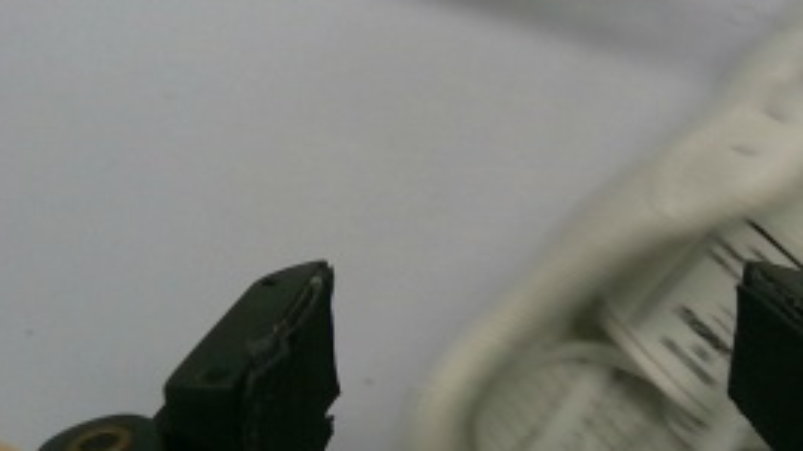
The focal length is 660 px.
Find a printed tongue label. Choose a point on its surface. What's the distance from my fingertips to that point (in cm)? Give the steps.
Where the fingertips would meet: at (528, 305), depth ≈ 11.2 cm
Printed tongue label: at (672, 311), depth ≈ 16.1 cm
Ahead = object depth − fingertip depth = 16.1 − 11.2 = 4.9 cm
Right of the fingertips ≈ 3.9 cm
Down from the fingertips ≈ 0.4 cm
Total distance = √(ahead² + right² + down²) = √(4.9² + 3.9² + 0.4²) = 6.3 cm
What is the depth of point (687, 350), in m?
0.16
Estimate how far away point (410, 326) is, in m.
0.23
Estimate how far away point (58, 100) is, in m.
0.26
